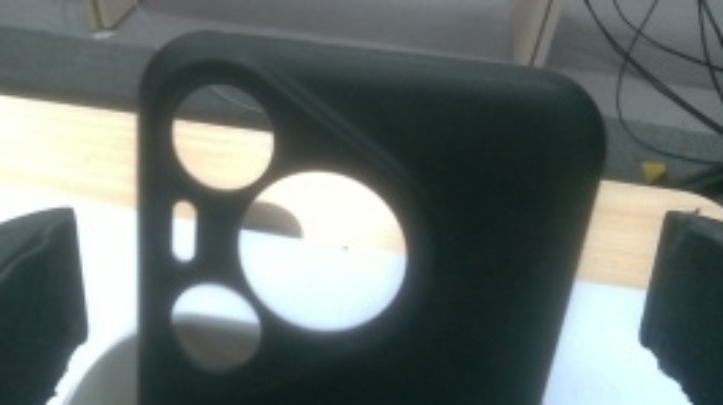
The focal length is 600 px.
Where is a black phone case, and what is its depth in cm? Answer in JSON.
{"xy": [494, 313], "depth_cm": 10.0}
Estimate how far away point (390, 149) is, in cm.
9.5
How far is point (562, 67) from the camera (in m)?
1.621
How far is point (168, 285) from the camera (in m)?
0.109
